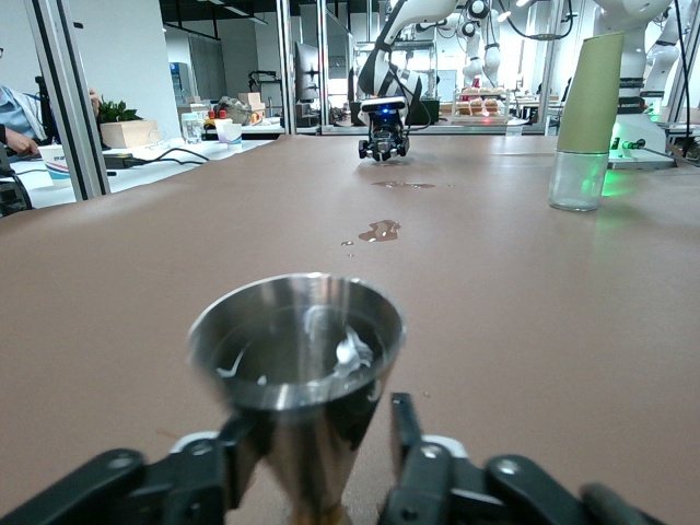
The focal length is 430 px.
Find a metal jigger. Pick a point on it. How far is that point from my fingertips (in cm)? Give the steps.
Where the fingertips would meet: pixel (326, 427), depth ~ 16.4 cm
Metal jigger: pixel (298, 349), depth ~ 13.1 cm
Ahead = object depth - fingertip depth = 13.1 - 16.4 = -3.3 cm
Right of the fingertips ~ -0.7 cm
Down from the fingertips ~ -3.7 cm
Straight-line distance = sqrt(ahead**2 + right**2 + down**2) = sqrt((-3.3)**2 + (-0.7)**2 + (-3.7)**2) = 5.0 cm
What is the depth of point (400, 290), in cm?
38.4
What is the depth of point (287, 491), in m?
0.14
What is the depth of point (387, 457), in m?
0.21
